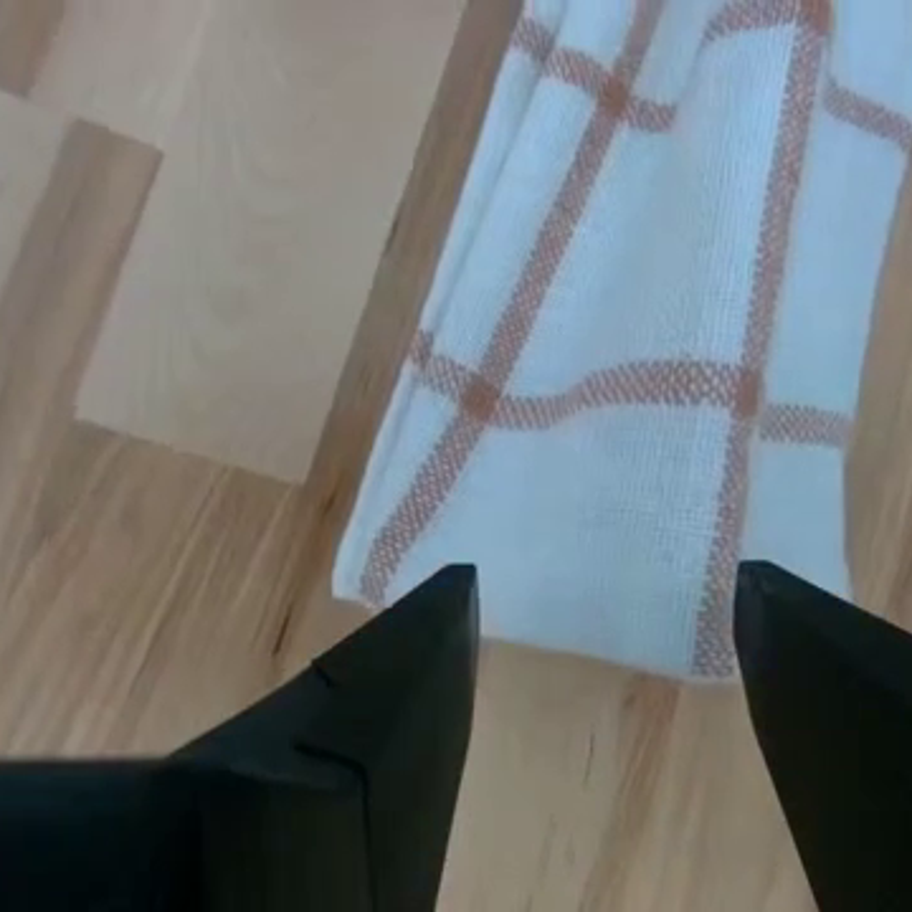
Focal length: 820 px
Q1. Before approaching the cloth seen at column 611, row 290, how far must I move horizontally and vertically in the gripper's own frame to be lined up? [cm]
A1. Right: 0.4cm / up: 3.2cm

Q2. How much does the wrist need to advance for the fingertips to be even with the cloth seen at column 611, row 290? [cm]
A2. 7.0cm

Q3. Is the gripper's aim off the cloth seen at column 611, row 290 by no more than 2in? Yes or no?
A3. Yes

